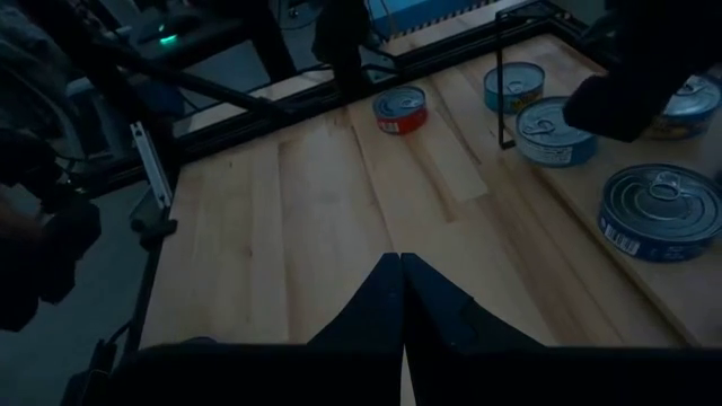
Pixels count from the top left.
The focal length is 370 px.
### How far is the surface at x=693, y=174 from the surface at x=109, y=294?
0.701m

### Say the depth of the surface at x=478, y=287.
0.382m

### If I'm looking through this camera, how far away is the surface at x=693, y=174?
0.312m

